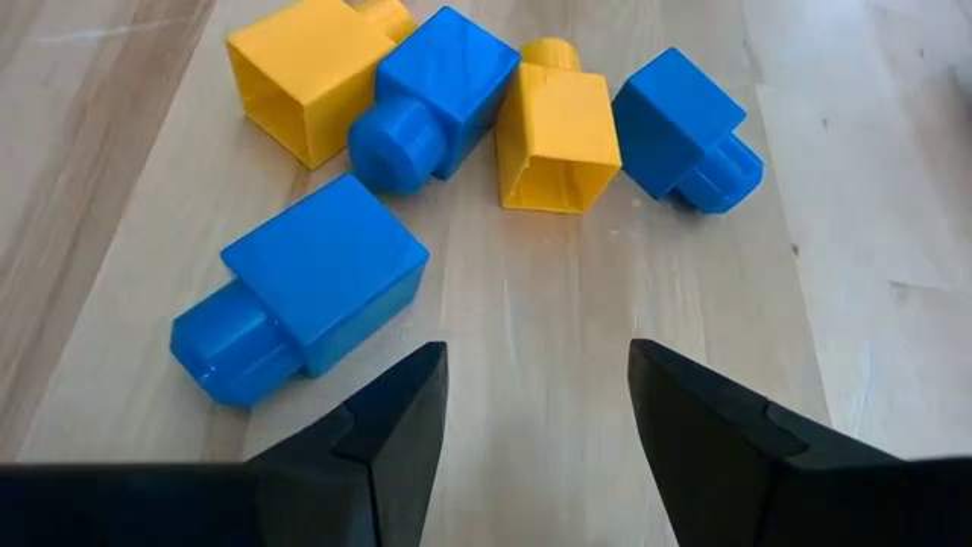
In a copy of this image mirrored top-to-bottom, is the small blue brick near (325, 266) to the right or left of the yellow block near (558, 151)?
A) left
B) right
A)
With a barrier placed midway between the small blue brick near (325, 266) and the yellow block near (558, 151), which side of it in the image, left or right, would the arm reach to grab the small blue brick near (325, 266)?
A) right
B) left
B)
